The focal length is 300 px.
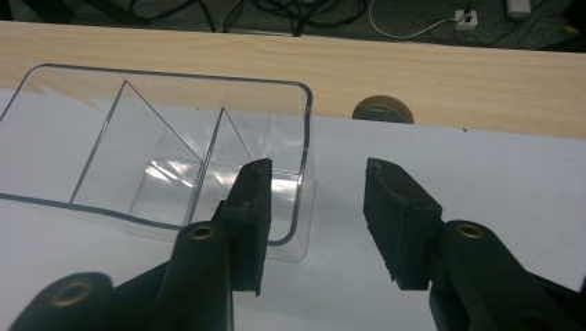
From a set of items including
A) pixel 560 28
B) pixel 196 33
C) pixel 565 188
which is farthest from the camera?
pixel 560 28

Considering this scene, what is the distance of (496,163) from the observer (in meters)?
0.205

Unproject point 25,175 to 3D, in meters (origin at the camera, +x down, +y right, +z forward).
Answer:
(0.009, -0.214, 0.239)

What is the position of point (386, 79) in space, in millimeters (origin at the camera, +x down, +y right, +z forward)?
(-75, 82, 261)

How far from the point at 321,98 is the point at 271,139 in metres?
0.067

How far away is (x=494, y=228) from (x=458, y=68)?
0.142m

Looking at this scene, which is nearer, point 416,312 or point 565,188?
point 416,312

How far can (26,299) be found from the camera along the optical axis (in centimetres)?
20.0

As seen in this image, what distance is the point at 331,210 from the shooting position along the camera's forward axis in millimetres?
203

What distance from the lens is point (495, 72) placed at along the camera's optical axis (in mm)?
251

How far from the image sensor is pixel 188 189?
0.723 feet

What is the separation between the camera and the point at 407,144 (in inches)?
8.53

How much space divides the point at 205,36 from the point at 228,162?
15.7 cm

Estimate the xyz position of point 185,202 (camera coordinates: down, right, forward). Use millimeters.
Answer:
(27, -77, 216)

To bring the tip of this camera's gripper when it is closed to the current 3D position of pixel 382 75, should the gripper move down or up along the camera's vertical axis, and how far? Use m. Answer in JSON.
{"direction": "up", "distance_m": 0.086}

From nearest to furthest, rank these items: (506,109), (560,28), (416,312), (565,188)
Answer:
(416,312) < (565,188) < (506,109) < (560,28)

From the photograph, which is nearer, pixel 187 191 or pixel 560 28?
pixel 187 191

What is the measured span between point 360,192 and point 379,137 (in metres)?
0.046

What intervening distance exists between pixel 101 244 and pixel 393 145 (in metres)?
0.219

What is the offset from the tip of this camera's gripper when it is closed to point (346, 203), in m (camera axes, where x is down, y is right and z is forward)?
(0.019, 0.028, 0.091)

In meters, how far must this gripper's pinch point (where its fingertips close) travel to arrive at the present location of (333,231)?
0.094

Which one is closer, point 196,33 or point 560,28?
point 196,33

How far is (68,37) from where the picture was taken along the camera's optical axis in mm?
325

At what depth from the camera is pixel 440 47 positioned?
0.268 metres

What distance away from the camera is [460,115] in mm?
241

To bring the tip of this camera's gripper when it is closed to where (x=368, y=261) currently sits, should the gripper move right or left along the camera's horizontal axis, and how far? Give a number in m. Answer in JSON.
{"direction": "right", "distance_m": 0.039}

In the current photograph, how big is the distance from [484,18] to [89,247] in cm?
108.0
